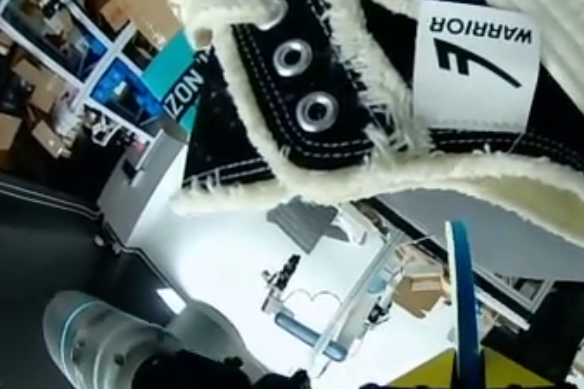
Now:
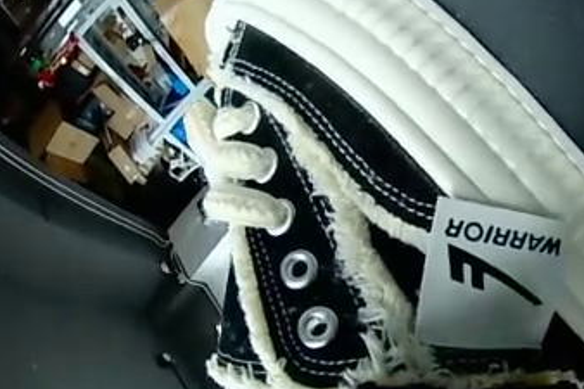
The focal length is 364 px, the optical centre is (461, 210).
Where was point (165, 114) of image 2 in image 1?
[83, 79]
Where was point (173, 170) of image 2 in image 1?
[96, 135]
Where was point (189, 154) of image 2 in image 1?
[111, 116]
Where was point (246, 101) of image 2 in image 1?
out of view
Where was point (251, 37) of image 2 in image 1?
out of view
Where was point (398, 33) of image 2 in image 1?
out of view
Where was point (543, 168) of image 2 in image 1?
out of view
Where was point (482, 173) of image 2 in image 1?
out of view
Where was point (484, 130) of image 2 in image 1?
out of view
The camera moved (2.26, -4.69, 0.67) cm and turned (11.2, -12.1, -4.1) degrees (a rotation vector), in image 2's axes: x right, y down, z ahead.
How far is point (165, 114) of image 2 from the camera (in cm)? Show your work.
Same point in image 1: (83, 79)
Lens distortion: too large to triangulate
Depth: about 196.6 cm
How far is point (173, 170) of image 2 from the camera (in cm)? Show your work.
Same point in image 1: (96, 135)
Lens distortion: too large to triangulate
Depth: about 243.6 cm
